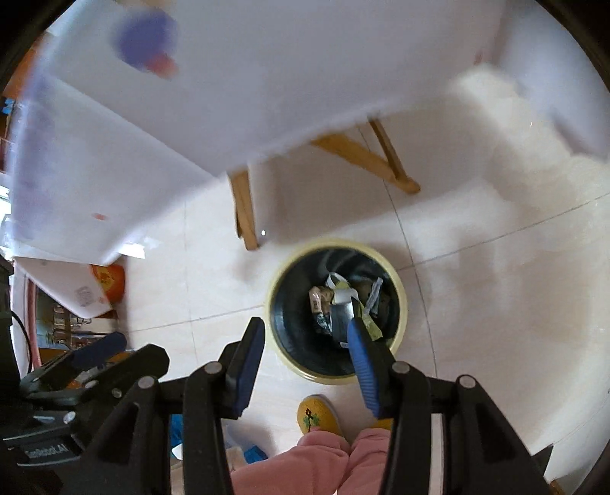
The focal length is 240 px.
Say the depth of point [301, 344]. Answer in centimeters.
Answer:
Roughly 44.7cm.
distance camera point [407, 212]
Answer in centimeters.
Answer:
Around 56.8cm.
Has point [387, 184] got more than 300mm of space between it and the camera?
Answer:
Yes.
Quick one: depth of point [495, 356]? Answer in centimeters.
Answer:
About 41.9cm from the camera.
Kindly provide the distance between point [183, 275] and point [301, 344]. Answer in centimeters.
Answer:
That's roughly 63.4cm.
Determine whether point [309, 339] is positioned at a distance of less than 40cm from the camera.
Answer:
No.
